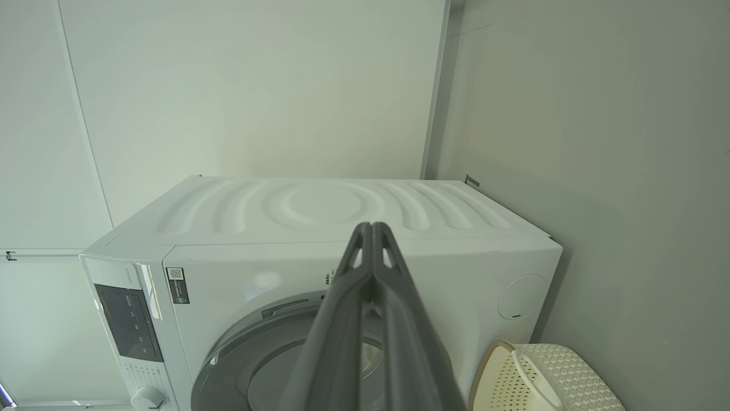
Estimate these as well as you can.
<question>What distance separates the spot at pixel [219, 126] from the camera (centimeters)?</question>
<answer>98.9</answer>
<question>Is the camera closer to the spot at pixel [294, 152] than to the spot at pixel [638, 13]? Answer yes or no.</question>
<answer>No</answer>
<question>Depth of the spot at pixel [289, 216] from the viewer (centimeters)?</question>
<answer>59.5</answer>
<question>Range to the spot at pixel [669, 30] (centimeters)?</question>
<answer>41.0</answer>
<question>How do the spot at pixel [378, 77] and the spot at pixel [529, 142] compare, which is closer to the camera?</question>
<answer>spot at pixel [529, 142]</answer>
